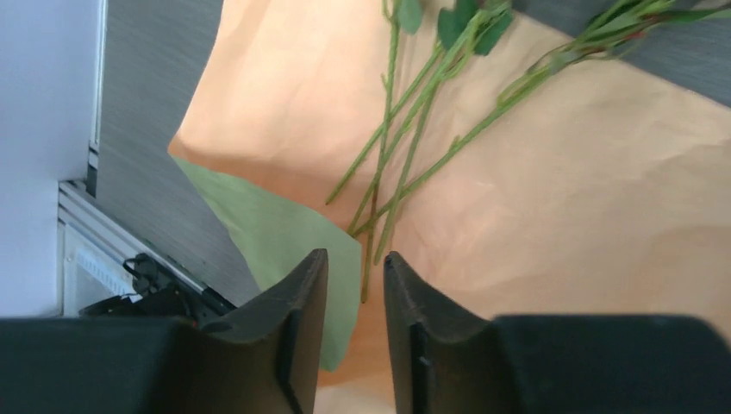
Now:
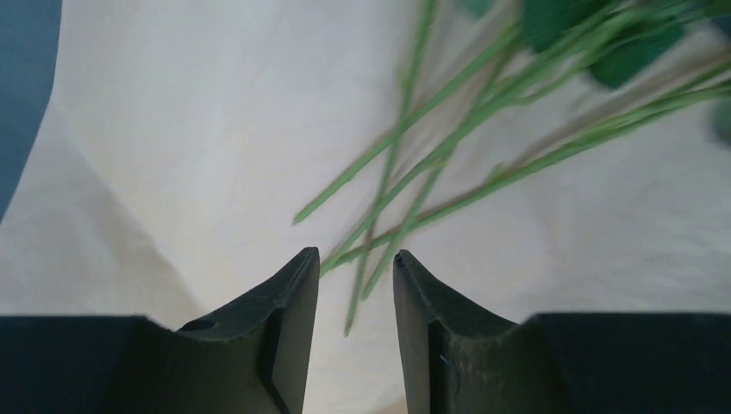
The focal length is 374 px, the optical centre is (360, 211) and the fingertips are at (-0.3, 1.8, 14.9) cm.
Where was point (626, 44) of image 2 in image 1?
[486, 32]
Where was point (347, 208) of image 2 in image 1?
[358, 187]
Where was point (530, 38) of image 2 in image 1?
[441, 40]
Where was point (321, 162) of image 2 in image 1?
[341, 154]
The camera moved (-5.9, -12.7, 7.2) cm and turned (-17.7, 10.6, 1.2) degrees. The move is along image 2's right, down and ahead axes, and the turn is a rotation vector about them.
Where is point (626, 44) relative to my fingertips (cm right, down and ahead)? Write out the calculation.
In image 1: (486, 32)
Lens distortion: small
Corrected for the turn = (486, 32) rotated by (17.7, -10.6, -1.2) degrees = (426, -129)
Disparity in x = 426 − 626 = -200 px
Pixels from centre = 426 − 360 = 66 px
Depth = (focal length × move right − pixels from centre × move ahead) / disparity = (374 × (-5.9) − 66 × 7.2) / (-200) = (-2206.6 − 475.2) / (-200) = -2681.8 / (-200) = 13.4 cm
Right of the camera = (x − centre x) × depth / focal length = (626 − 360) × 13.4 / 374 = 9.5 cm
Down from the camera = (y − centre y) × depth / focal length = (44 − 211) × 13.4 / 374 = -6.0 cm
From the fingertips = (right, down, depth) − fingertips = (9.5, -6.0, 13.4) − (-0.3, 1.8, 14.9) = (9.8, -7.8, -1.5) cm
Between the fingers? no
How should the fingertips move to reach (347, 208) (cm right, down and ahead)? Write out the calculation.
In image 1: (358, 187)
Lens distortion: small
Corrected for the turn = (358, 187) rotated by (17.7, -10.6, -1.2) degrees = (283, 63)
Disparity in y = 63 − 208 = -145 px
Pixels from centre = 63 − 211 = -148 px
Depth = (focal length × move down − pixels from centre × move ahead) / disparity = (374 × (-12.7) − (-148) × 7.2) / (-145) = (-4749.8 − (-1065.6)) / (-145) = -3684.2 / (-145) = 25.4 cm
Right of the camera = (x − centre x) × depth / focal length = (347 − 360) × 25.4 / 374 = -0.9 cm
Down from the camera = (y − centre y) × depth / focal length = (208 − 211) × 25.4 / 374 = -0.2 cm
From the fingertips = (right, down, depth) − fingertips = (-0.9, -0.2, 25.4) − (-0.3, 1.8, 14.9) = (-0.6, -2.0, 10.5) cm
Between the fingers? no
